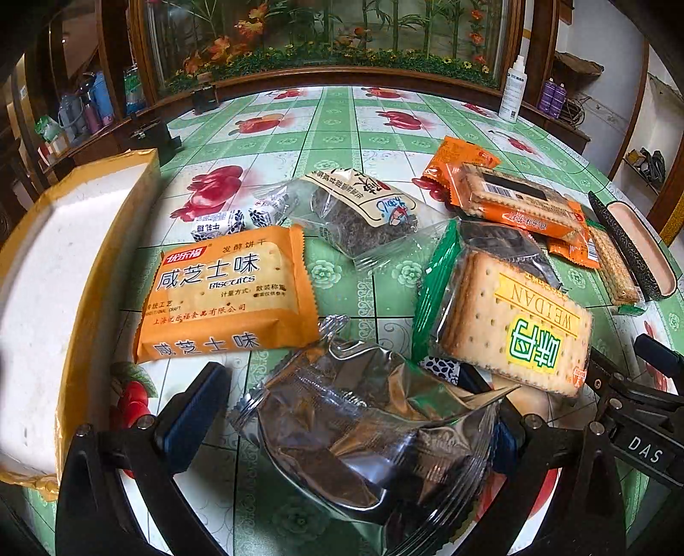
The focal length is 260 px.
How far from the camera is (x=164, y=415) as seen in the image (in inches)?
2.68

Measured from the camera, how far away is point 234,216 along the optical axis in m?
0.158

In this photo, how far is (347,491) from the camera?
2.47 inches

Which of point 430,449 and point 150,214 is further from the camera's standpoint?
point 150,214

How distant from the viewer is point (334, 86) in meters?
0.402

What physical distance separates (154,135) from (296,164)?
207 mm

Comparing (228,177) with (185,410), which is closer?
(185,410)

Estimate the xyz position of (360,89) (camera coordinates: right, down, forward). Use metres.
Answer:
(0.038, -0.361, 0.377)

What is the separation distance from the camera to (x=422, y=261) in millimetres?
156

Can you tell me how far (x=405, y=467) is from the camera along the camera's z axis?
2.46 inches

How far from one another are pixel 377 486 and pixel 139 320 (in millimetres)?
166

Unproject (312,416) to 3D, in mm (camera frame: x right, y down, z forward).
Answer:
(-9, 44, 81)

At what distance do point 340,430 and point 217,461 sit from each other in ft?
0.237

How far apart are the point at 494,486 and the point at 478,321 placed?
0.078 meters

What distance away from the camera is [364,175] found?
0.464 feet

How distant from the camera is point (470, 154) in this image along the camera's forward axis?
0.196 meters

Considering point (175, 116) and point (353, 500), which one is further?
point (175, 116)

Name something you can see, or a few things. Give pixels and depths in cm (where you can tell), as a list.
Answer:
- WEIDAN cracker pack [509,321]: 9.5 cm
- orange biscuit pack [222,291]: 12.5 cm
- silver foil pack [368,436]: 7.2 cm
- clear dark-snack pack [364,210]
